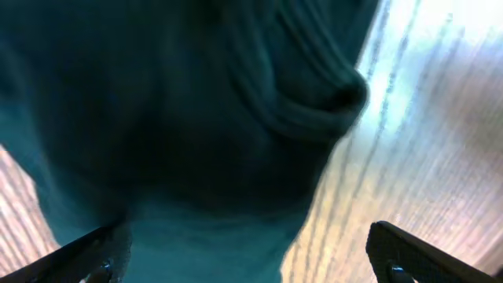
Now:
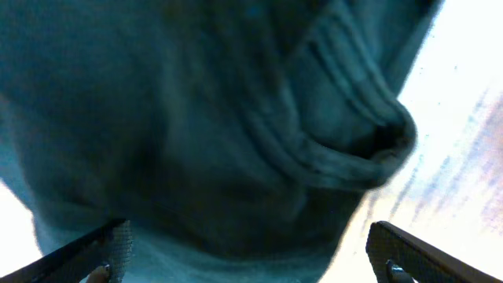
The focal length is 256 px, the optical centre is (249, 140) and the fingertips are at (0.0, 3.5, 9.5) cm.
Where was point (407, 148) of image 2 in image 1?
[360, 103]
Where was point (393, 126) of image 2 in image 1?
[349, 88]
